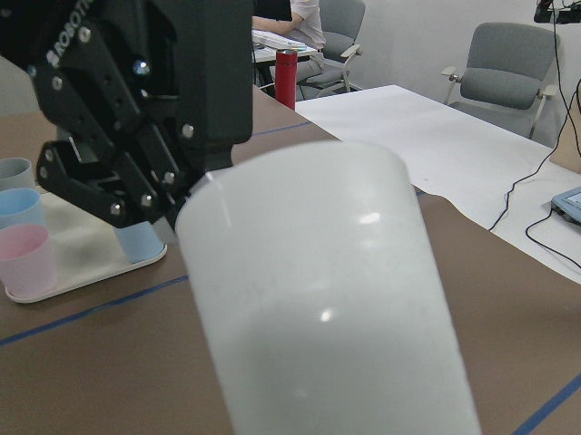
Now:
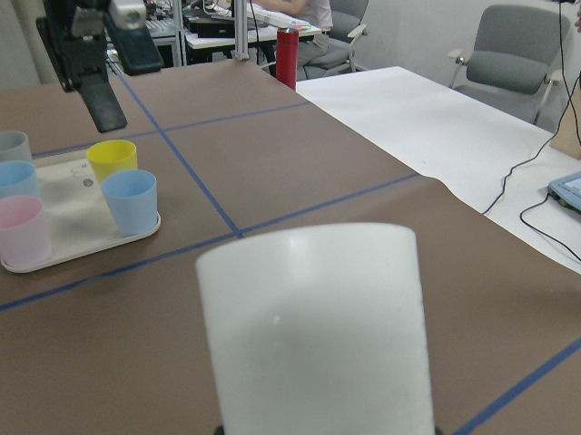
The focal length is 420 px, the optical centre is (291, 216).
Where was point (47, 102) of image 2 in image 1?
hidden
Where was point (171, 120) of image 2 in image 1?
hidden
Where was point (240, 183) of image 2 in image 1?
hidden
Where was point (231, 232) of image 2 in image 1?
hidden
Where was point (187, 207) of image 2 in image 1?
hidden
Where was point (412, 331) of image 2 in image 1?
moved
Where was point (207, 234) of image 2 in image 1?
hidden
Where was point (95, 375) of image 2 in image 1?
out of view
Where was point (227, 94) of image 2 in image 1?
hidden
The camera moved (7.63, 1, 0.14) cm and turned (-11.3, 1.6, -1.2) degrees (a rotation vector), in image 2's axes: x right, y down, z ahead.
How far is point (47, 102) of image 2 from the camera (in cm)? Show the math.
In image 1: hidden, so can't triangulate
Depth ≈ 75.7 cm
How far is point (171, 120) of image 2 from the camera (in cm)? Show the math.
In image 1: hidden, so can't triangulate
Depth ≈ 73.8 cm
